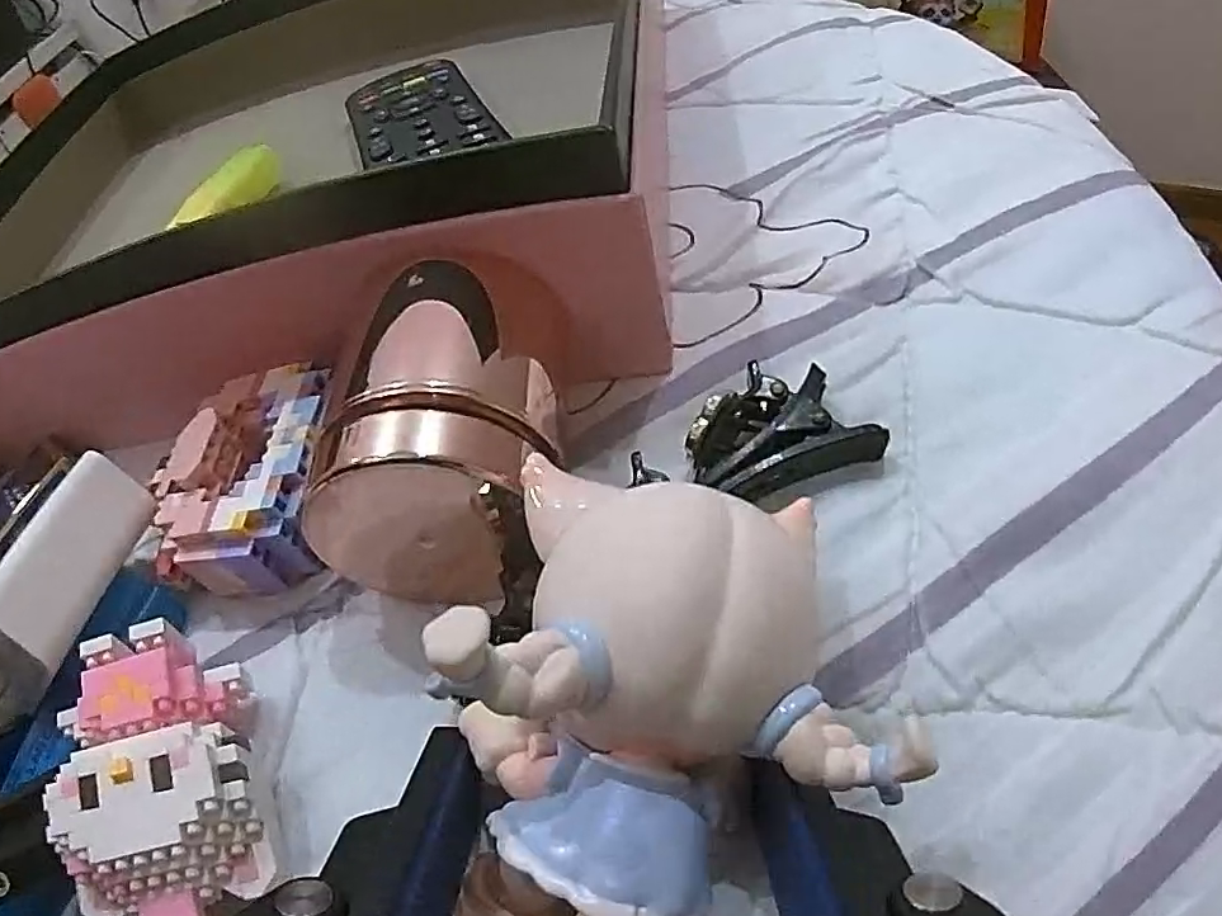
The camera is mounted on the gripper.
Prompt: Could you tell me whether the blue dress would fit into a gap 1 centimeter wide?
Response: no

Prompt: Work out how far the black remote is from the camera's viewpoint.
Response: about 22.1 centimeters

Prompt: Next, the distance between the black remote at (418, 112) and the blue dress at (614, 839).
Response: about 22.9 centimeters

